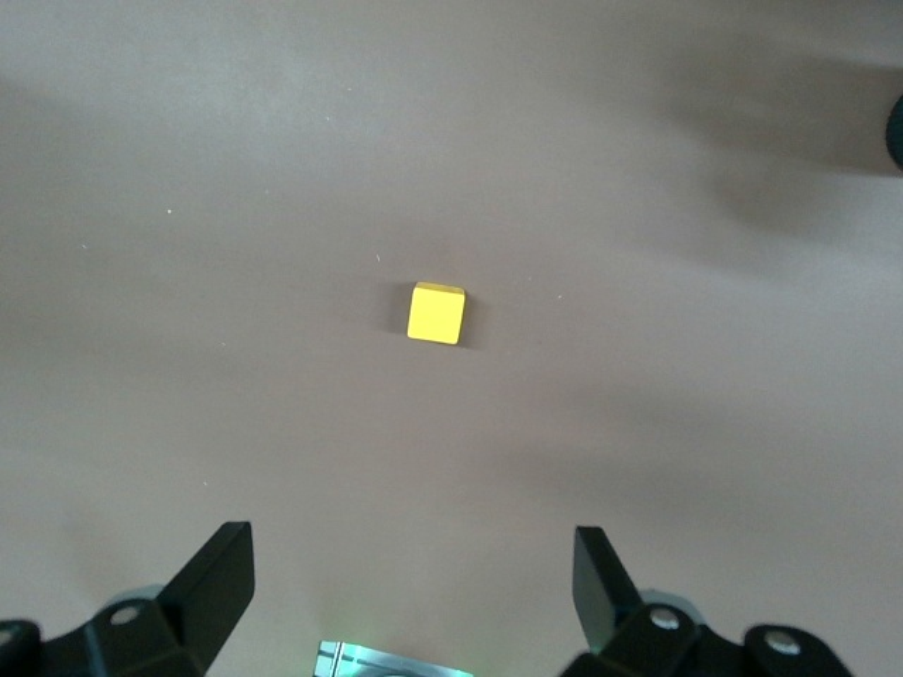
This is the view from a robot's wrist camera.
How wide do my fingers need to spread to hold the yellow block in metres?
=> 0.049 m.
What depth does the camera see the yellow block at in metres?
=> 0.524 m.
